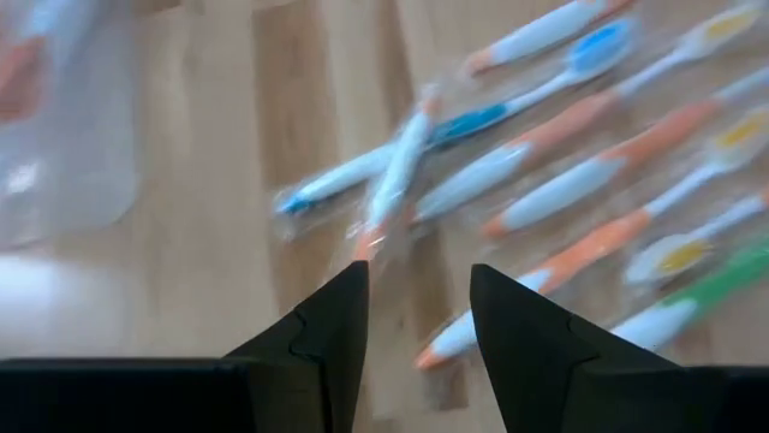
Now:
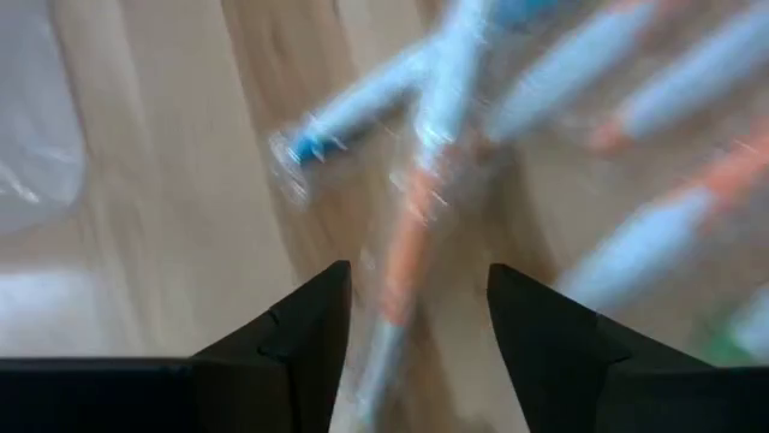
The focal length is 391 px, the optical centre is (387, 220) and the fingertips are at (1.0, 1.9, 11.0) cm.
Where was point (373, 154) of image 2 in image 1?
[337, 219]
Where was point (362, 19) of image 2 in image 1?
[349, 124]
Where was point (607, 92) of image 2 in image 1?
[497, 197]
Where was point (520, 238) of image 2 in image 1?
[433, 289]
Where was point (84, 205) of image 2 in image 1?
[129, 218]
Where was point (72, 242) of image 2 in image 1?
[112, 248]
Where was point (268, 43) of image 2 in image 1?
[283, 129]
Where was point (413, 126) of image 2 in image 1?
[370, 197]
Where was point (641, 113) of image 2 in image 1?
[519, 212]
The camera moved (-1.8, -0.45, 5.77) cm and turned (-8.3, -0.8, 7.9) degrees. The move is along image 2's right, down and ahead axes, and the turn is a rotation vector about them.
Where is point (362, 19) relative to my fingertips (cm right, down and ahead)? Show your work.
In image 1: (349, 124)
Lens distortion: small
Corrected for the turn = (349, 124) rotated by (8.3, 0.8, -7.9) degrees = (335, 68)
Parallax in y = 68 - 19 = 49 px
Pixels from centre = 68 - 220 = -152 px
Depth = (focal length * move down - pixels from centre * move ahead) / parallax = (391 * (-0.45) - (-152) * 5.77) / 49 = (-175.95 - (-877.04)) / 49 = 701.09 / 49 = 14.3 cm
Right of the camera = (x - centre x) * depth / focal length = (362 - 387) * 14.3 / 391 = -0.9 cm
Down from the camera = (y - centre y) * depth / focal length = (19 - 220) * 14.3 / 391 = -7.4 cm
Offset = (right, down, depth) - fingertips = (-0.9, -7.4, 14.3) - (1.0, 1.9, 11.0) = (-1.9, -9.3, 3.3) cm
Would closing now pinch that exact spot? no
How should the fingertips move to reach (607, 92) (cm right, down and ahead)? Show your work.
In image 1: (497, 197)
Lens distortion: small
Corrected for the turn = (497, 197) rotated by (8.3, 0.8, -7.9) degrees = (497, 123)
Parallax in x = 497 - 607 = -110 px
Pixels from centre = 497 - 387 = 110 px
Depth = (focal length * move right - pixels from centre * move ahead) / parallax = (391 * (-1.8) - 110 * 5.77) / (-110) = (-703.8 - 634.7) / (-110) = -1338.5 / (-110) = 12.2 cm
Right of the camera = (x - centre x) * depth / focal length = (607 - 387) * 12.2 / 391 = 6.9 cm
Down from the camera = (y - centre y) * depth / focal length = (92 - 220) * 12.2 / 391 = -4.0 cm
Offset = (right, down, depth) - fingertips = (6.9, -4.0, 12.2) - (1.0, 1.9, 11.0) = (5.9, -5.9, 1.2) cm
Would closing now pinch that exact spot? no
